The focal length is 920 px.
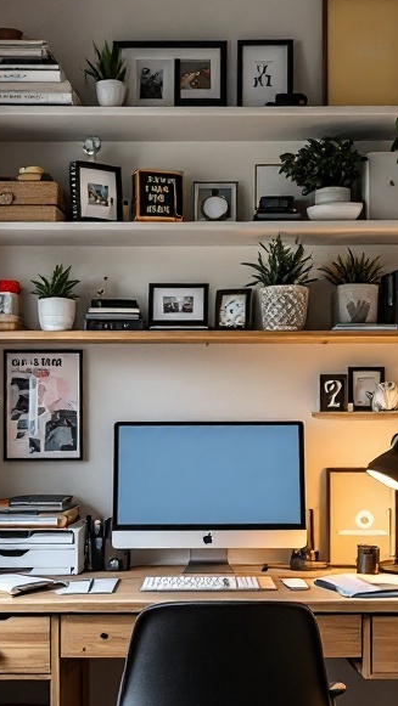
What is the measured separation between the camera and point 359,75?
10.3ft

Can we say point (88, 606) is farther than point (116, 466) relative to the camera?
No

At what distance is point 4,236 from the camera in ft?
9.75

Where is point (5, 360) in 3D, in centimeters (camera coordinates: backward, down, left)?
(-309, 3, 65)

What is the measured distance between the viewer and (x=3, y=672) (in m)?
2.37

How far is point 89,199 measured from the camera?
9.76ft

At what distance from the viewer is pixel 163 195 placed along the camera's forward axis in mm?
2983

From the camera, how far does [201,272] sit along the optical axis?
10.2 feet

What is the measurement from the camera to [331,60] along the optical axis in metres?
3.16

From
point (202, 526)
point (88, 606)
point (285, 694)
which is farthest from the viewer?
point (202, 526)

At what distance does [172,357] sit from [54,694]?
3.87 feet

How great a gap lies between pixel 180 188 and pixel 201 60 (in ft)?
1.55

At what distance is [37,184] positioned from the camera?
9.58 ft

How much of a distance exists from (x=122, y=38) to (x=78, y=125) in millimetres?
415

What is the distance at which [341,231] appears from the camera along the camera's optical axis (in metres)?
2.89

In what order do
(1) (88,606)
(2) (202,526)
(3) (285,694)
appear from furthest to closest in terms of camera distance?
(2) (202,526)
(1) (88,606)
(3) (285,694)

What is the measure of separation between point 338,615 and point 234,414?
86 centimetres

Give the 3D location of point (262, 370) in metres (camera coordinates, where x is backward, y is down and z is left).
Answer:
(-3.08, 0.06, -0.21)

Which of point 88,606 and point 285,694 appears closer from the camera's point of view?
point 285,694

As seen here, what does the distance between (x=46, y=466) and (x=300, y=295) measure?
1015 mm

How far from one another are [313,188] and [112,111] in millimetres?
673

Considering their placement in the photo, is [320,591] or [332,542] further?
[332,542]

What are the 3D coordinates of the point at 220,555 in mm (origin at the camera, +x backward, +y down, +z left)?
(-2949, 665, -72)
